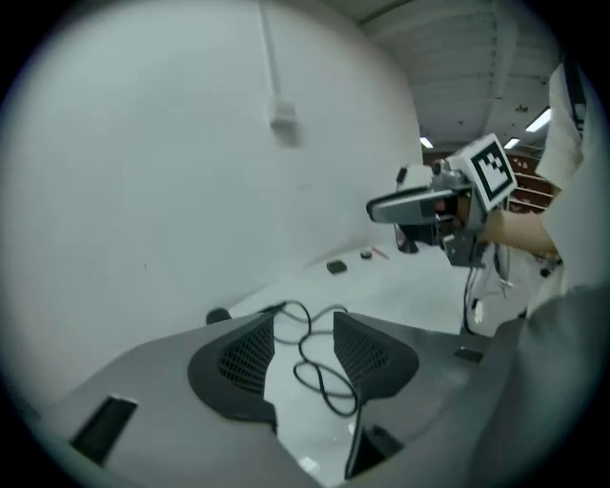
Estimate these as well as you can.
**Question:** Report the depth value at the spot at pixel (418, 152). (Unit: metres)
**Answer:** 1.251 m

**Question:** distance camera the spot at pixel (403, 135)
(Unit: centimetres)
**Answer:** 95.5 cm

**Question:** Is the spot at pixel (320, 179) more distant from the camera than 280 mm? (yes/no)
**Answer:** yes

